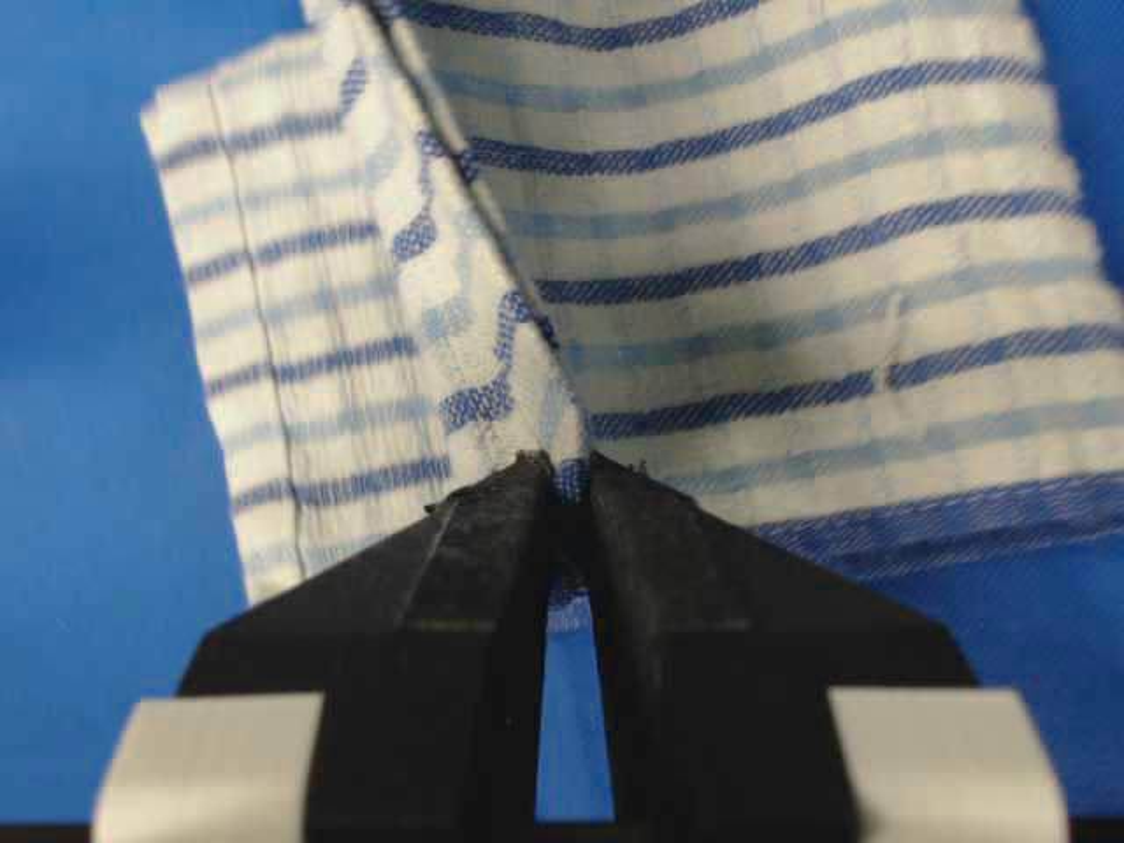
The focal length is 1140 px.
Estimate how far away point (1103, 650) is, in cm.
20.1
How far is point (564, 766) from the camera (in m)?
0.220
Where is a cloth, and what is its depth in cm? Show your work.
Pixel: (766, 253)
Edges: (191, 302), (1098, 271)
Size in pixels = √((1098 − 191)² + (302 − 271)²) = 908 px
Actual size ≈ 17.8 cm
Distance from the camera = focal length × actual size ÷ size in pixels = 1140 × 17.8 ÷ 908 = 22.3 cm
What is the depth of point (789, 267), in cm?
21.2
